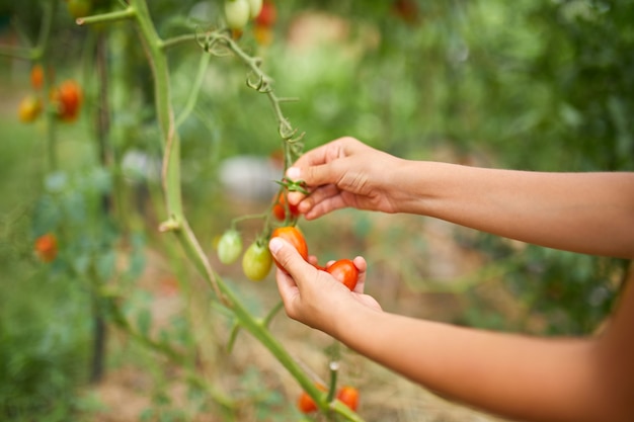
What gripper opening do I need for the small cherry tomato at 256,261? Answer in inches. 1.2 inches
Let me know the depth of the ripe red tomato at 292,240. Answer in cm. 69.4 centimetres
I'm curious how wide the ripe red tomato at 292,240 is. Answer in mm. 36 millimetres
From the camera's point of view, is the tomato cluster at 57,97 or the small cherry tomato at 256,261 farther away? the tomato cluster
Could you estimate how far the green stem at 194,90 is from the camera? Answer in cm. 77.6 centimetres
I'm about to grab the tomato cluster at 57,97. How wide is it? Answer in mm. 85 millimetres
